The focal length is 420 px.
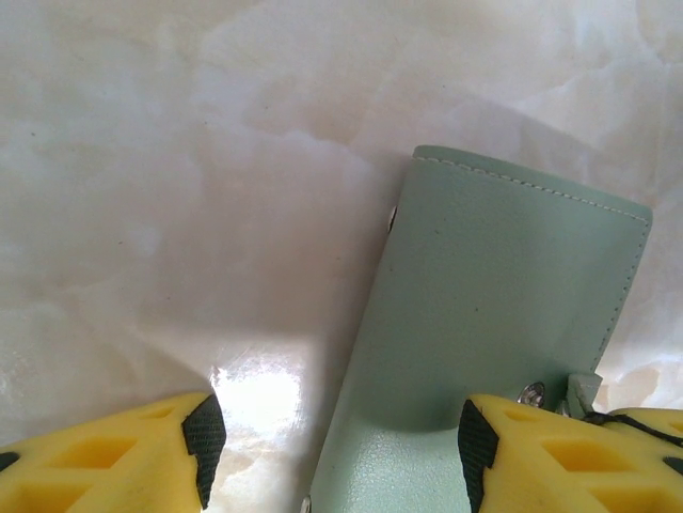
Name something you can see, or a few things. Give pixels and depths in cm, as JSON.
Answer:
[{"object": "card holder", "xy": [502, 321], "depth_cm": 9.1}, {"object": "tabletop", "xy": [160, 214], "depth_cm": 7.8}, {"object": "small shiny metal snap", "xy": [531, 395], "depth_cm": 10.2}]

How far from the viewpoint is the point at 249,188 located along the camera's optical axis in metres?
0.083

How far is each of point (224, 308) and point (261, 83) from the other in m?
0.045

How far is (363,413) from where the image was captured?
91 mm

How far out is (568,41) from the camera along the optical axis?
0.103 m

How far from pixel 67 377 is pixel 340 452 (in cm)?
5.9

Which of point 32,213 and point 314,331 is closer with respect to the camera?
point 32,213

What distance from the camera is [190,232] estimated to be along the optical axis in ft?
0.267

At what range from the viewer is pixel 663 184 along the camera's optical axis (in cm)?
13.3

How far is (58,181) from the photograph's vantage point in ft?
0.231

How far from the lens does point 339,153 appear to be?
0.089 meters

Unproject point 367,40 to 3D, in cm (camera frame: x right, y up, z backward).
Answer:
(0.7, 4.4, -8.4)

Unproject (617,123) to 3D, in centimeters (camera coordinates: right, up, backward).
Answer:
(8.0, 3.9, -11.8)

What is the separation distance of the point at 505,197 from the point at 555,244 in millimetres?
18

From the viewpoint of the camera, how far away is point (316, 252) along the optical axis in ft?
0.304

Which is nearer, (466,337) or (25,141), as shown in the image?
(25,141)

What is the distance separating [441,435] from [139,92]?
0.308 feet
